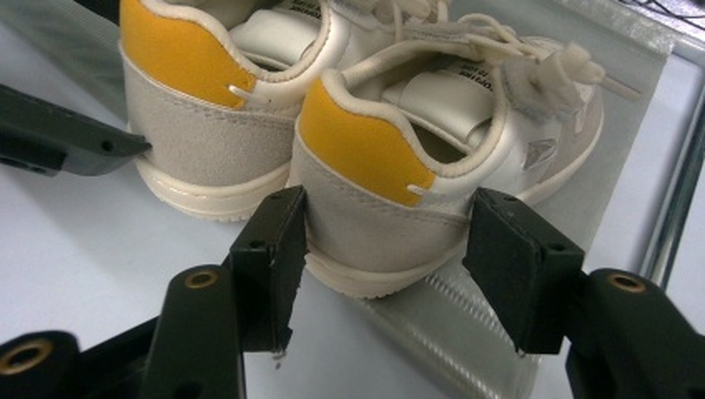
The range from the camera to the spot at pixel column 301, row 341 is 12.9cm.
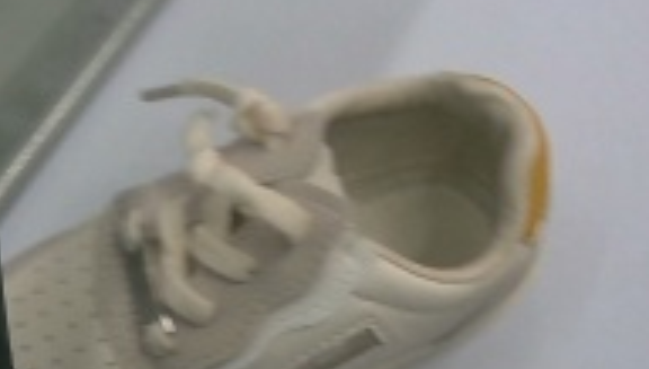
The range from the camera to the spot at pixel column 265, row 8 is 27.6cm.
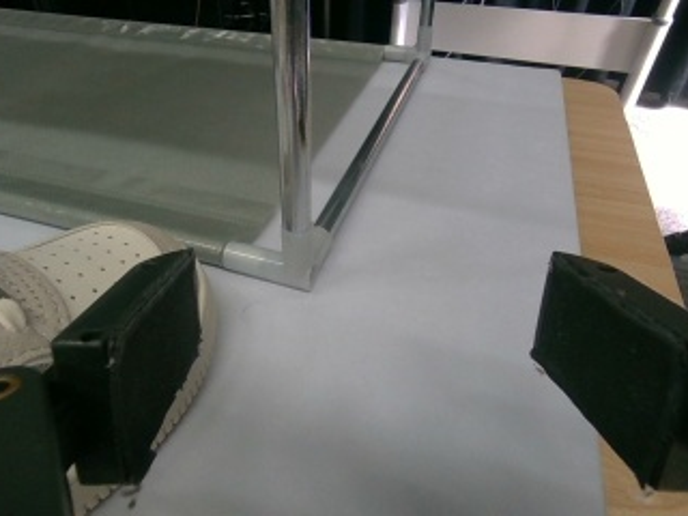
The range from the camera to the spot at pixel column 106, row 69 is 34.6cm.
